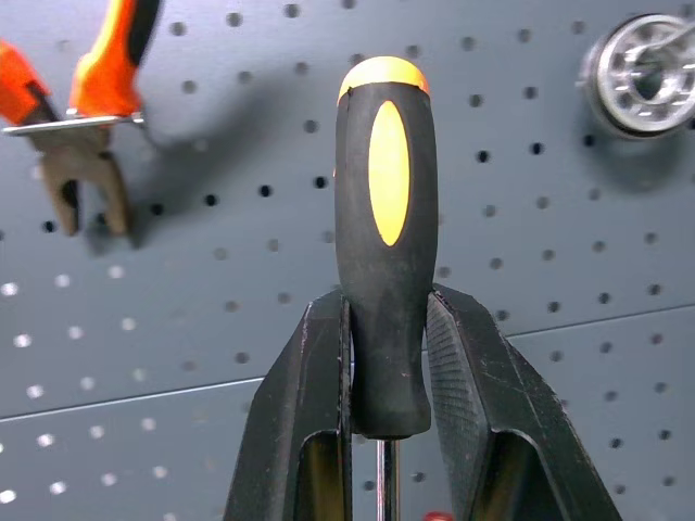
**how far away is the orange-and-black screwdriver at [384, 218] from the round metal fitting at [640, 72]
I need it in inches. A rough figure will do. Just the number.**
8

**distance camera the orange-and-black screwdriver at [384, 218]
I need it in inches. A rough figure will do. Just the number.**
4

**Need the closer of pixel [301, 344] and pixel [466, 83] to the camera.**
pixel [301, 344]

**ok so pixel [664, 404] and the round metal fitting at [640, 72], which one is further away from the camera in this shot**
pixel [664, 404]

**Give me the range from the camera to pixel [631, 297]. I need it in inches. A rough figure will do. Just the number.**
9

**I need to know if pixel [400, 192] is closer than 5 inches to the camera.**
yep

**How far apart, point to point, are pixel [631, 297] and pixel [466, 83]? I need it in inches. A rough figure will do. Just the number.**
6

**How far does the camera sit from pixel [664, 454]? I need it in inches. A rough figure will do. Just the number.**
10

